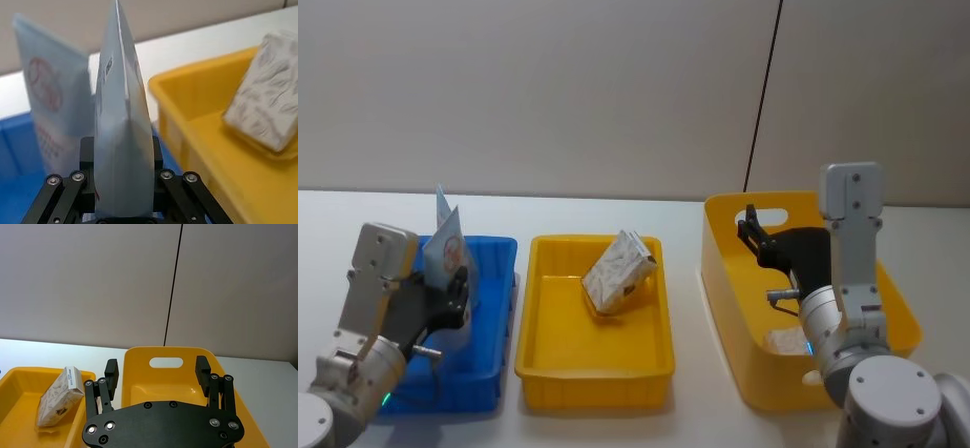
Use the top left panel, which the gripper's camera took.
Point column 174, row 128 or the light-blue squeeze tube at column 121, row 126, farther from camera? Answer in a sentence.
Of point column 174, row 128 and the light-blue squeeze tube at column 121, row 126, the one sitting further away is point column 174, row 128.
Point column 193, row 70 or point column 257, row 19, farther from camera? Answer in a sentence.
Of point column 193, row 70 and point column 257, row 19, the one sitting further away is point column 257, row 19.
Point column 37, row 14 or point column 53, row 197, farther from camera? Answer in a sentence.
Of point column 37, row 14 and point column 53, row 197, the one sitting further away is point column 37, row 14.
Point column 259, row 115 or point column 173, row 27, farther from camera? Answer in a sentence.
Of point column 259, row 115 and point column 173, row 27, the one sitting further away is point column 173, row 27.
